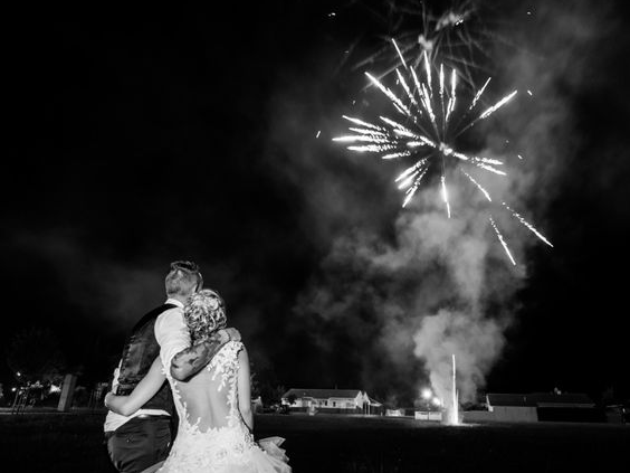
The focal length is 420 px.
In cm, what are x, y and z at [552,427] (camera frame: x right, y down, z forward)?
(2043, 1651, 3548)

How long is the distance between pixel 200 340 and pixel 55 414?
1318 inches

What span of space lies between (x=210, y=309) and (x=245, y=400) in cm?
82

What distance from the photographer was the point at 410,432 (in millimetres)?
24409

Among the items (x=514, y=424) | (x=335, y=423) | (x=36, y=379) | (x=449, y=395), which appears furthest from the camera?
(x=449, y=395)

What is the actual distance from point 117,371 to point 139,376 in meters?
0.40

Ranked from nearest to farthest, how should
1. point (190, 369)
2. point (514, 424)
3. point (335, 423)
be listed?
point (190, 369)
point (335, 423)
point (514, 424)

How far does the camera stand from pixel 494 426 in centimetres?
3558

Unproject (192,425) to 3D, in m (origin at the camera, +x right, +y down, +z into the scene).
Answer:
(-0.98, 1.52, 3.40)

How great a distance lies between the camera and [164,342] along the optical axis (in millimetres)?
3627

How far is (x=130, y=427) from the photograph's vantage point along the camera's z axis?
385cm

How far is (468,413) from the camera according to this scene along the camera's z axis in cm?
6917

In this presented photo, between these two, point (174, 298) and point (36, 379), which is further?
point (36, 379)

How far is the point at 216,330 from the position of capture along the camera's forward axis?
3404 mm

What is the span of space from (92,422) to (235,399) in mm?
24330

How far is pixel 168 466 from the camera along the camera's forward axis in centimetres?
334

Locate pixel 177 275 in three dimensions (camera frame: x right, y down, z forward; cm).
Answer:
(-135, 39, 420)

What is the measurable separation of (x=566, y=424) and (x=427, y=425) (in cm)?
2207

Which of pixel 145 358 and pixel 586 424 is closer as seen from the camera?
pixel 145 358

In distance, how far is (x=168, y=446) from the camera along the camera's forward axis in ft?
13.1

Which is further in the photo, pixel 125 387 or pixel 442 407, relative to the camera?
pixel 442 407

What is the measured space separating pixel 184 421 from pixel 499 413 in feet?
233

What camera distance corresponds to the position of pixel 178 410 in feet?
11.6
